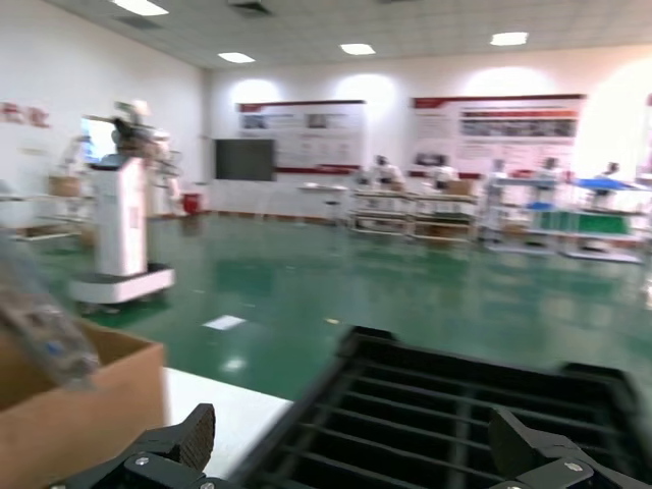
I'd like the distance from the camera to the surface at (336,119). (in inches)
291.0 inches.

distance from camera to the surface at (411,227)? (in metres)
6.351 metres.

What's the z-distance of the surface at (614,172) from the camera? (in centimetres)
552.3 centimetres.

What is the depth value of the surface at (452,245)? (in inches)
240.1 inches.

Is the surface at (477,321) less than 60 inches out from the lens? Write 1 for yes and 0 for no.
0

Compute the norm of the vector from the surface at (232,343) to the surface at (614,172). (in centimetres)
572.1 centimetres.

